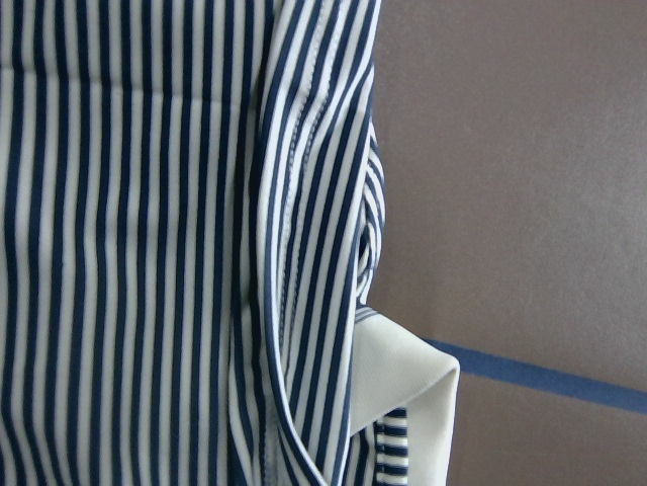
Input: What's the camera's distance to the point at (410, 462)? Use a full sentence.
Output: The distance from the camera to the point at (410, 462) is 16.6 centimeters.
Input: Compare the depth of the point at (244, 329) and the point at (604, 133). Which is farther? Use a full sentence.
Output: For the point at (244, 329) versus the point at (604, 133), the deeper object is the point at (604, 133).
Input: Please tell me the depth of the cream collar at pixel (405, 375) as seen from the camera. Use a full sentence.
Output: The distance between the lens and the cream collar at pixel (405, 375) is 16.0 centimeters.
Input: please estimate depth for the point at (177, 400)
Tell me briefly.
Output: The point at (177, 400) is at a depth of 15.0 centimeters.
